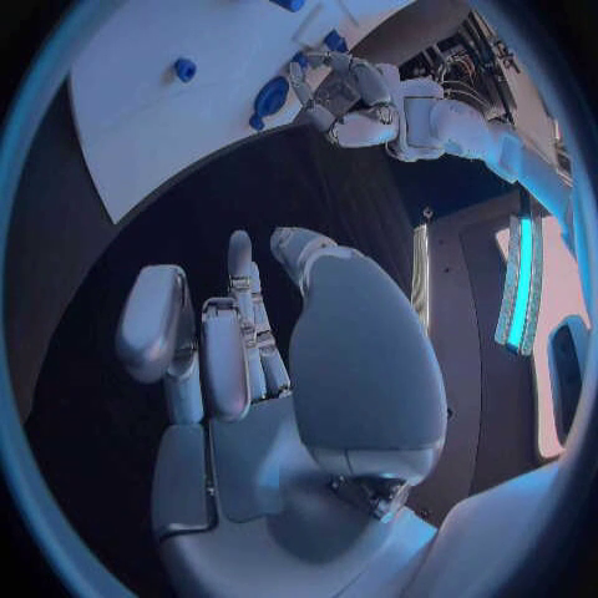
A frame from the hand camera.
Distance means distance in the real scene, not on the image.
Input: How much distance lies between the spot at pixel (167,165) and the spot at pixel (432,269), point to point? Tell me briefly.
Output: roughly 298.2cm
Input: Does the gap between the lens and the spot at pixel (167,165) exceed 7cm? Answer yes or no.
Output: Yes.
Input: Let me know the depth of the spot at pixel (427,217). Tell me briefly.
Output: It's roughly 230.6cm from the lens.
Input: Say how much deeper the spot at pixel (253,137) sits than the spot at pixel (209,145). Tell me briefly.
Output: 7.9cm more distance.
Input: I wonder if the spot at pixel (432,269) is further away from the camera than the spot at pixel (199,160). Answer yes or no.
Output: Yes.
